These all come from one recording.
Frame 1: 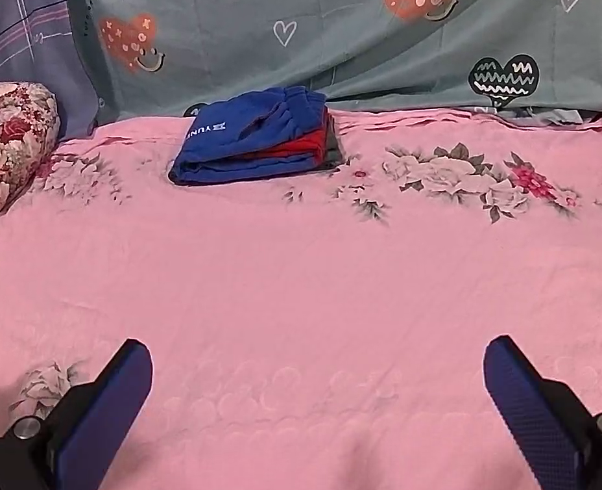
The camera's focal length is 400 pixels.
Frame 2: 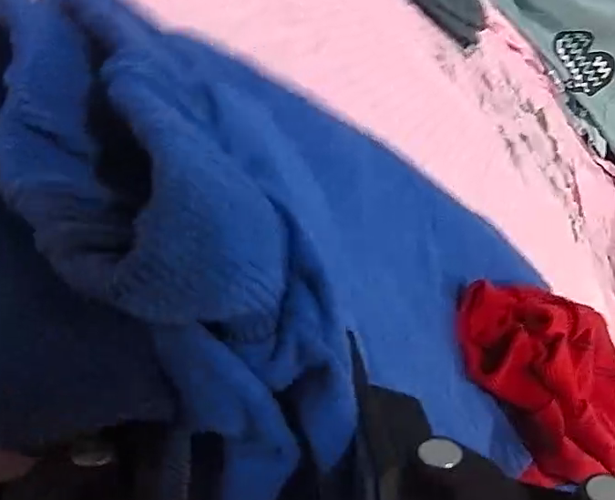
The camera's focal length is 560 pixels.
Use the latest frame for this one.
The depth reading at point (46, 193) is 3.2 inches.
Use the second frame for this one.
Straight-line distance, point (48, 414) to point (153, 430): 0.8 inches.
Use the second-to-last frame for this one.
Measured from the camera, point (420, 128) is 25.0 inches away.
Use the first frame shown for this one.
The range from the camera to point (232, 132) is 22.2 inches.
